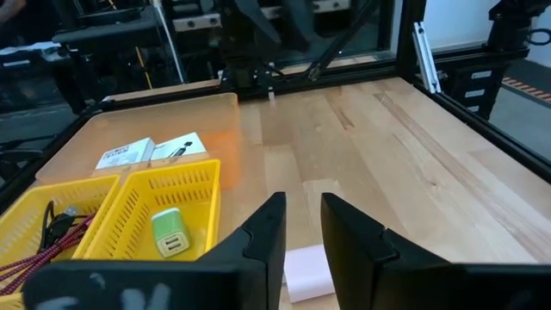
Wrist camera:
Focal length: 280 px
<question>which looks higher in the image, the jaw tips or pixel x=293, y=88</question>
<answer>Pixel x=293, y=88 is higher in the image.</answer>
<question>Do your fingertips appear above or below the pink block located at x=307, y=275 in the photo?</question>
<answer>The fingertips appear above the pink block located at x=307, y=275 in the photo.</answer>
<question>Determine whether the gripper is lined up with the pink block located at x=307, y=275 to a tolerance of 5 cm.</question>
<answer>No</answer>
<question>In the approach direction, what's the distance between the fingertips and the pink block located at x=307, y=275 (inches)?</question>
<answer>About 3.4 in, forward only.</answer>
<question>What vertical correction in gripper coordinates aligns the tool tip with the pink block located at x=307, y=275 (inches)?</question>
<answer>The gripper should go 4.4 in down.</answer>
